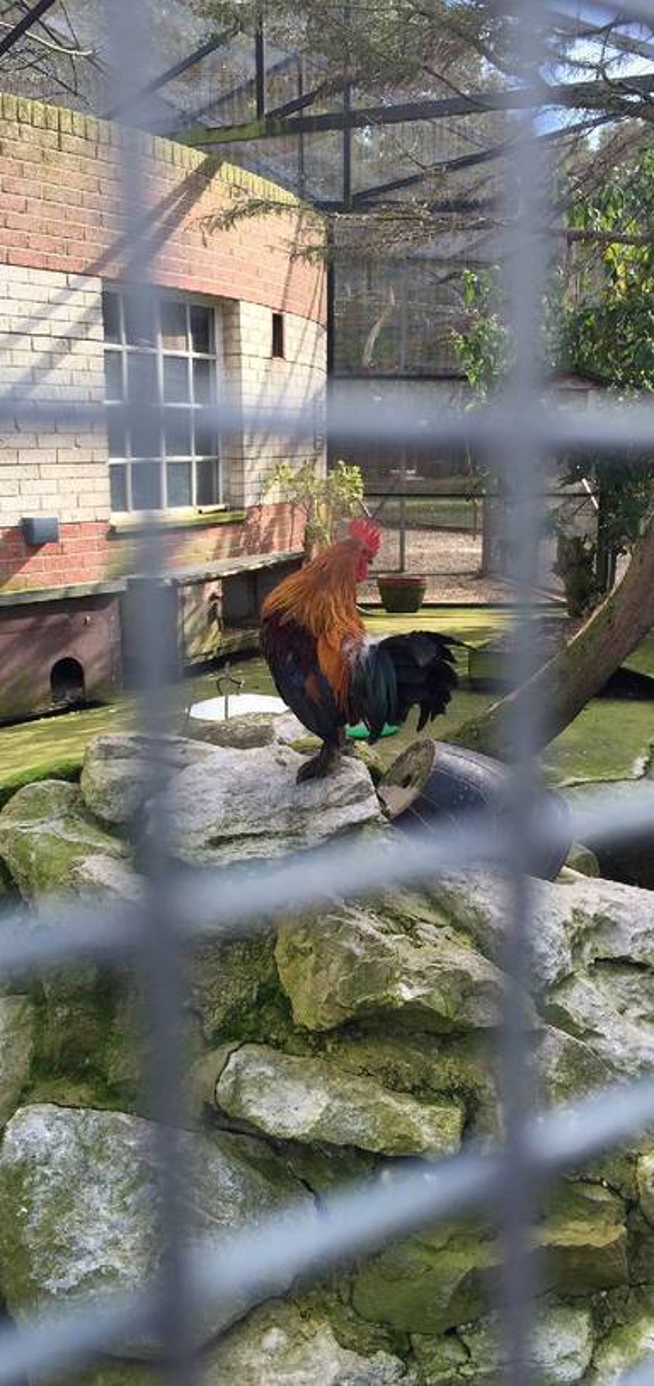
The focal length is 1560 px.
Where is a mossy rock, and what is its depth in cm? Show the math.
Position in the image: (332, 1105)
Edge pixels: (218, 1078), (460, 1136)
Size in the image = √((460 − 218)² + (1136 − 1078)²) = 249 px
Real size ≈ 44.3 cm
Distance from the camera = focal length × real size ÷ size in the image = 1560 × 44.3 ÷ 249 = 277.5 cm
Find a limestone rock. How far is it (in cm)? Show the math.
Position in the image: (476, 1254)
Edge pixels: (353, 1301), (625, 1230)
Size in the image = √((625 − 353)² + (1301 − 1230)²) = 281 px
Real size ≈ 48.6 cm
Distance from the camera = focal length × real size ÷ size in the image = 1560 × 48.6 ÷ 281 = 269.8 cm
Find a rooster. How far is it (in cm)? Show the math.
Position in the image: (346, 652)
Edge pixels: (309, 564), (380, 734)
Size in the image = √((380 − 309)² + (734 − 564)²) = 184 px
Real size ≈ 38.4 cm
Distance from the camera = focal length × real size ÷ size in the image = 1560 × 38.4 ÷ 184 = 325.6 cm
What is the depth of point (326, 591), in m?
3.163
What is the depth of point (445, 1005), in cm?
285.0
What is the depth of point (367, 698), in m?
3.304
